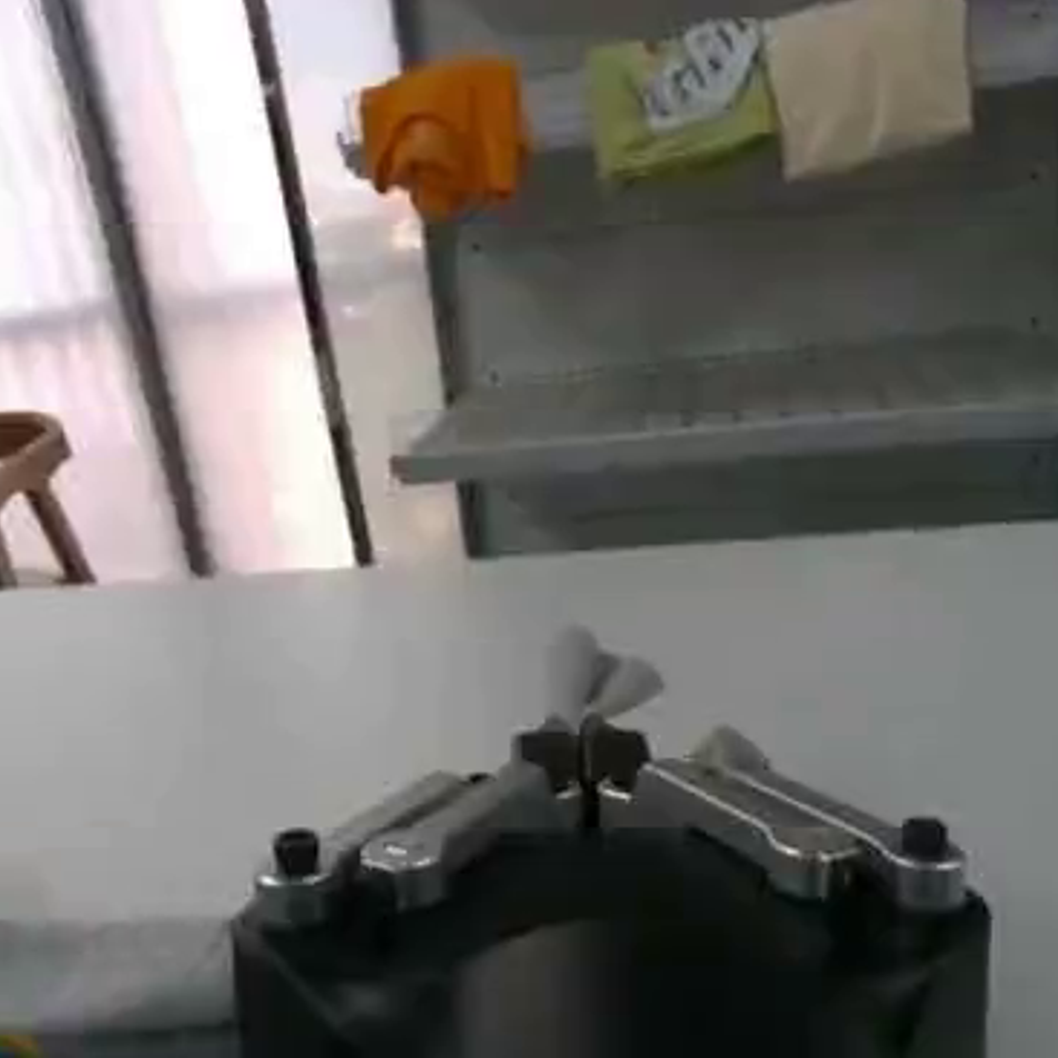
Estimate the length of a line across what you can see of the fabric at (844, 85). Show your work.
True size ≈ 18.7 cm
Endpoints: (775, 97), (966, 65)
Size in pixels = √((966 - 775)² + (97 - 65)²) = 194 px
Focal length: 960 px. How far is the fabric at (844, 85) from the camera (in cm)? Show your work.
Depth = focal length · true size / size in pixels = 960 · 18.7 / 194 = 92.5 cm
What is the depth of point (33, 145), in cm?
179.8
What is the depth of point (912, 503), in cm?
143.3
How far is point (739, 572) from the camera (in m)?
0.544
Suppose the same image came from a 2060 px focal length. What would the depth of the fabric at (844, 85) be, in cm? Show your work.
Depth = focal length · true size / size in pixels = 2060 · 18.7 / 194 = 198.6 cm
